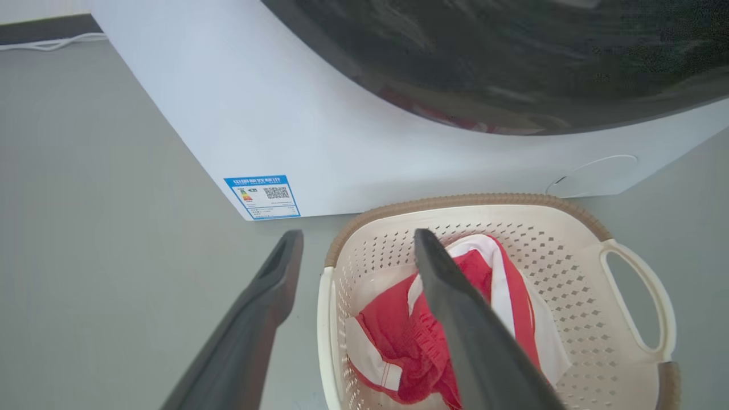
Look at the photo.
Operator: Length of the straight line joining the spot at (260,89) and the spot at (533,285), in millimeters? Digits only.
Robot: 385
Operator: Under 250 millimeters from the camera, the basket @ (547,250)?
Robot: no
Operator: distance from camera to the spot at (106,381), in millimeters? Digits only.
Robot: 334
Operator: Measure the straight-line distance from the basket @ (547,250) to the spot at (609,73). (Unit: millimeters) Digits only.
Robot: 213
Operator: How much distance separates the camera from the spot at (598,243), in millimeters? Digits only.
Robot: 282
